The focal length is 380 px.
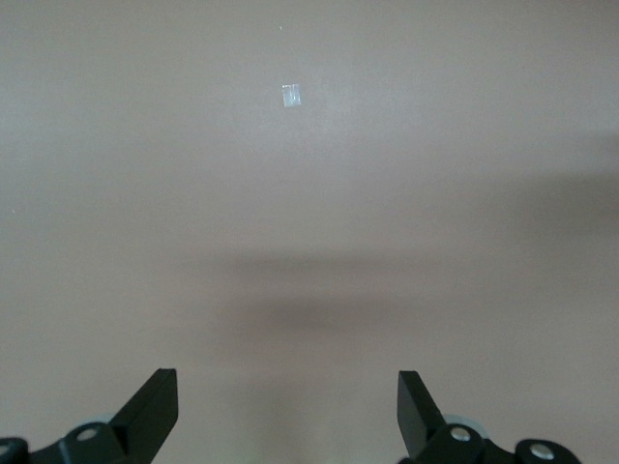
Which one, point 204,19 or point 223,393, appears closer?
point 204,19

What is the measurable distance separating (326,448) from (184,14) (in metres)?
0.718

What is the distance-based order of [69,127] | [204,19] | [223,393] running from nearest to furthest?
[204,19], [69,127], [223,393]

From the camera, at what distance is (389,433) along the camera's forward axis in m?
0.631

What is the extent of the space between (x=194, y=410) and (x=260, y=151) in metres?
0.449

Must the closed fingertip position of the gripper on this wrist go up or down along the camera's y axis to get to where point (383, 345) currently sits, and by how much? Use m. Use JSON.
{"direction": "down", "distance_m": 0.114}

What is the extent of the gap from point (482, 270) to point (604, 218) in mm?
192

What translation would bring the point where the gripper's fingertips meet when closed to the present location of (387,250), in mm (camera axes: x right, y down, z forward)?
(125, -40, 412)

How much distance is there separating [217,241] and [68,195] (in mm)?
243

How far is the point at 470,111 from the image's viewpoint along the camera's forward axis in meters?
0.535

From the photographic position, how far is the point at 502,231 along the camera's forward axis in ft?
1.850

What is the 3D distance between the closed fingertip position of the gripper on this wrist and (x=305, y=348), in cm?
46.0

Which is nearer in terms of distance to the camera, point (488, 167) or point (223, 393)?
point (488, 167)

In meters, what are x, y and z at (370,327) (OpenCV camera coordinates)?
(0.093, 0.145, 0.598)

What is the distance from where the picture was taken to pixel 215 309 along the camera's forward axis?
1.978 ft

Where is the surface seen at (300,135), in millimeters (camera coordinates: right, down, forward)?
(-18, -147, 550)

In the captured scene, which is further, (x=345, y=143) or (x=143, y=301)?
(x=143, y=301)

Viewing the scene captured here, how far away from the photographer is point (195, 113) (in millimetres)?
550

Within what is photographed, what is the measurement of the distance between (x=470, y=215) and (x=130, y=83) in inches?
21.30

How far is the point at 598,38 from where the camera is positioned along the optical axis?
511 millimetres

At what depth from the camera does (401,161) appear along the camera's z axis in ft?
1.809

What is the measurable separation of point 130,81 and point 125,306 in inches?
13.78

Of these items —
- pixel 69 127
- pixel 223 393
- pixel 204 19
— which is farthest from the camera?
pixel 223 393

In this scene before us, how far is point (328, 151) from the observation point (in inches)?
21.77

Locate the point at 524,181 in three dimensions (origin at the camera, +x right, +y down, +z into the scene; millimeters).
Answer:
(313, -81, 549)

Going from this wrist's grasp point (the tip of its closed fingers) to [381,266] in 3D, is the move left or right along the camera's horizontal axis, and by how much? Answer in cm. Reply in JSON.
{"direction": "right", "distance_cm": 11.7}

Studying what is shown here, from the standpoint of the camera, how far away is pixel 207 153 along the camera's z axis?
0.560 meters
